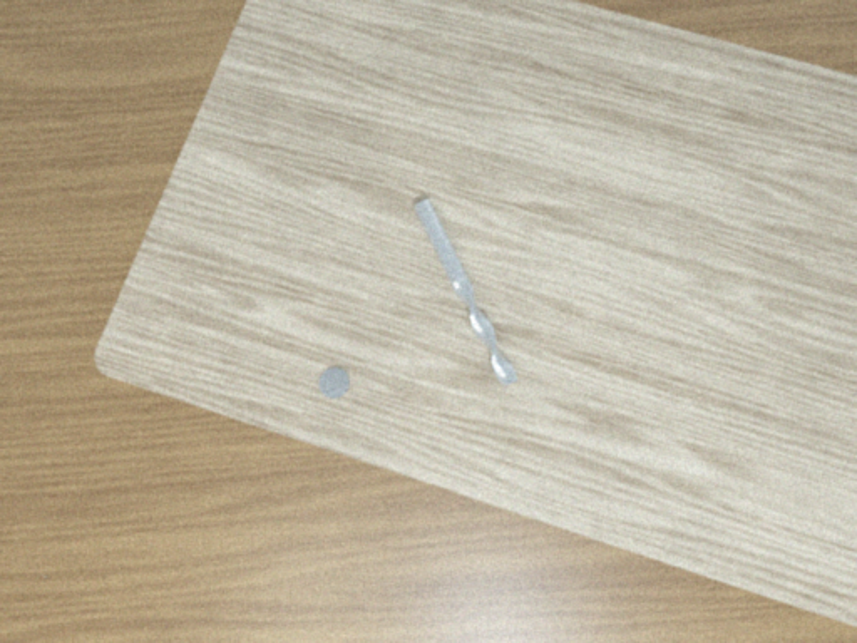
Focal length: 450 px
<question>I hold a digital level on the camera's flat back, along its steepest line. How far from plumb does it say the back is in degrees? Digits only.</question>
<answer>81</answer>
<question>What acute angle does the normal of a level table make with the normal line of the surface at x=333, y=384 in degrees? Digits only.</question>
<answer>0</answer>
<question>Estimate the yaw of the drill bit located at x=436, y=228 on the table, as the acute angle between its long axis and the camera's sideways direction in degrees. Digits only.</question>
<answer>65</answer>
